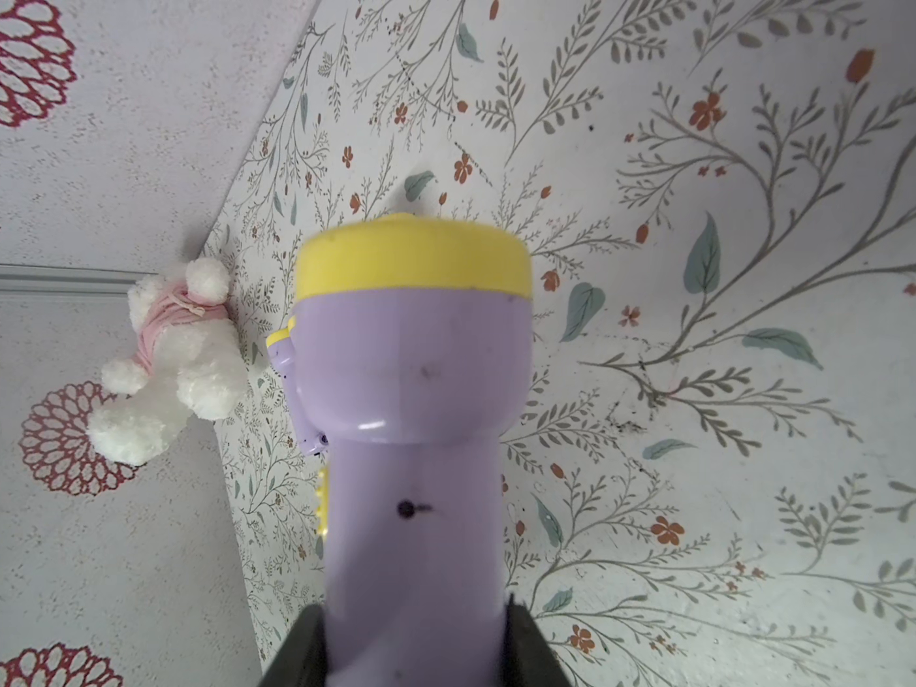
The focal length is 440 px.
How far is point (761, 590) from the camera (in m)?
0.194
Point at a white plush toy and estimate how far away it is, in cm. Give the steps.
Location: (182, 377)
Edge pixels: (145, 462), (215, 258)
Apparent span = √((215 - 145)² + (462 - 258)²) = 216 px
Physical span ≈ 25.2 cm
Depth = focal length · physical span / apparent span = 440 · 25.2 / 216 = 51.3 cm
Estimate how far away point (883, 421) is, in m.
0.162
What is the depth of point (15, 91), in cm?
43.6
